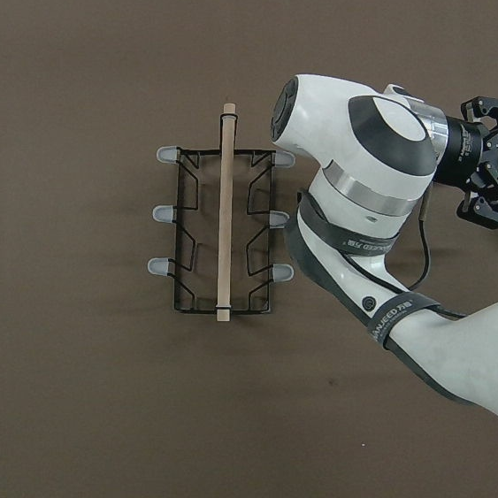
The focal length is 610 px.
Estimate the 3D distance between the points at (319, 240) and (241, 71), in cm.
39.4
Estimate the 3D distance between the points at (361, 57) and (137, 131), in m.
0.344
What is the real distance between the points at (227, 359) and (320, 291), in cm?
16.1
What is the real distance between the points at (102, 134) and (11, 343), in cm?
32.2
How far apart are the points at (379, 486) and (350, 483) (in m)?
0.038
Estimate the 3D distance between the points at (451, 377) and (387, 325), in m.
0.074
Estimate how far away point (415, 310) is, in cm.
53.7
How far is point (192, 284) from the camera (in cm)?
84.7
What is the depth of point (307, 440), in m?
0.823
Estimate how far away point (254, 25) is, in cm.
89.1
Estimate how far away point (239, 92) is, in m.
0.883
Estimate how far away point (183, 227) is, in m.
0.849
